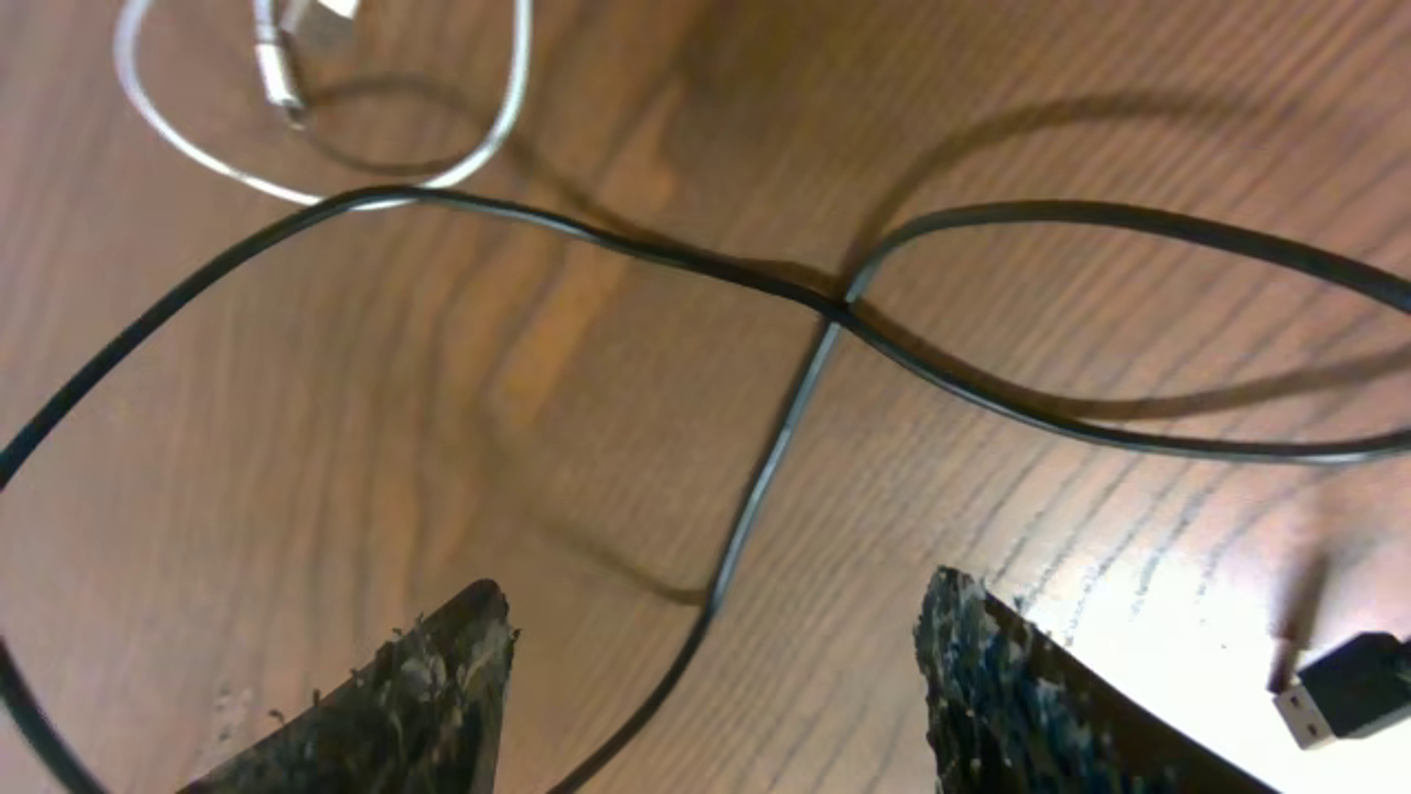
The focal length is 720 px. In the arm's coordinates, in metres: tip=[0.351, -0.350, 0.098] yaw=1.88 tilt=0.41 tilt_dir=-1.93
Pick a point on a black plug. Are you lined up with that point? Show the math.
Black plug: at (1345, 702)
Where the gripper would land: (827, 455)
Offset right in the image ≈ 0.118 m
Offset up in the image ≈ -0.044 m
Image right, in the arm's axes = (cos(yaw), sin(yaw)) = (cos(1.88), sin(1.88)) = (-0.304, 0.953)
Image up, in the arm's axes = (-sin(yaw), cos(yaw)) = (-0.953, -0.304)
Move = offset right × image right + offset up × image up = 0.118 × (-0.304, 0.953) + (-0.044) × (-0.953, -0.304) = (0.006, 0.126) m
Goal = tip + move = (0.351, -0.350) + (0.006, 0.126) = (0.357, -0.224) m
Length of the move = √(0.006² + 0.126²) = 0.126 m
Lined up (within 0.02 m)? 0.126 ≥ 0.02, so no
